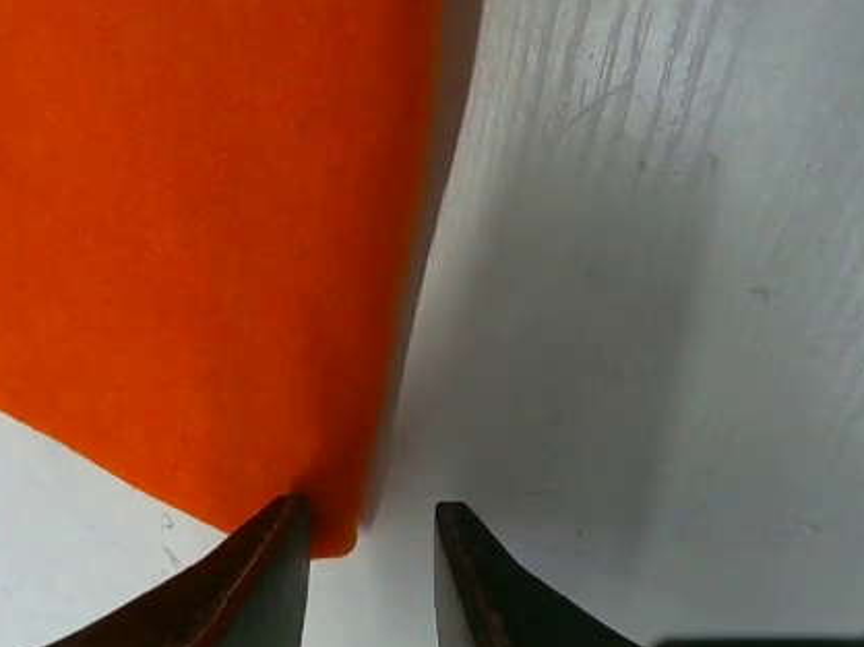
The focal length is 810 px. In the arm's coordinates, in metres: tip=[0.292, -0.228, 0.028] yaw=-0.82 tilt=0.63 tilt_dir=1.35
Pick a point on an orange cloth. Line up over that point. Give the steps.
Orange cloth: at (85, 162)
Going straight down, the gripper lands at: (394, 489)
Error right in the image: about -0.054 m
Error up in the image: about 0.060 m
Image right, in the arm's axes = (cos(yaw), sin(yaw)) = (cos(-0.82), sin(-0.82)) = (0.682, -0.731)
Image up, in the arm's axes = (-sin(yaw), cos(yaw)) = (0.731, 0.682)
Move = error right * image right + error up * image up = -0.054 * (0.682, -0.731) + 0.060 * (0.731, 0.682) = (0.007, 0.080) m
Goal = tip + move = (0.292, -0.228) + (0.007, 0.080) = (0.299, -0.148) m
Distance to move = sqrt(0.007^2 + 0.080^2) = 0.080 m
Lined up to begin with (within 0.02 m)? 0.080 >= 0.02, so no
